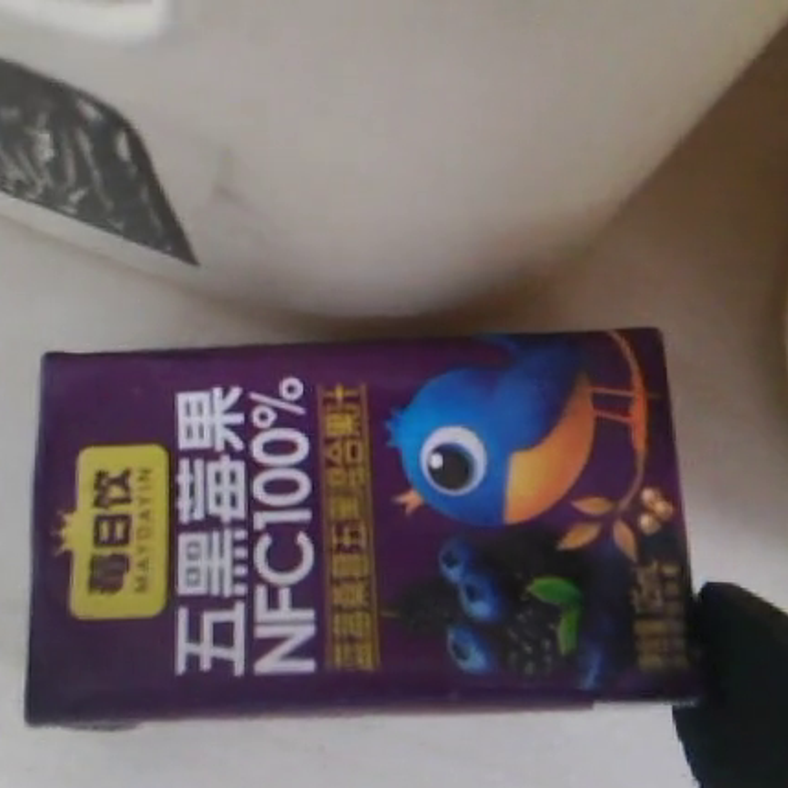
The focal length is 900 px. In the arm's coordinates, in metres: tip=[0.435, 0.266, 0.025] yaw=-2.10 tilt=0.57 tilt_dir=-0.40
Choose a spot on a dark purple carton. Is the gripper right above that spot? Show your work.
Dark purple carton: pixel (346, 531)
Spot straight below the gripper: (322, 641)
Offset right in the image: about 0.004 m
Offset up in the image: about 0.014 m
Image right, in the arm's axes = (cos(yaw), sin(yaw)) = (cos(-2.10), sin(-2.10)) = (-0.505, -0.863)
Image up, in the arm's axes = (-sin(yaw), cos(yaw)) = (0.863, -0.505)
Move = offset right * image right + offset up * image up = 0.004 * (-0.505, -0.863) + 0.014 * (0.863, -0.505) = (0.010, -0.011) m
New position = tip + move = (0.435, 0.266) + (0.010, -0.011) = (0.445, 0.255) m
Distance to move = sqrt(0.010^2 + (-0.011)^2) = 0.015 m
Lined up (within 0.02 m)? 0.015 < 0.02, so yes
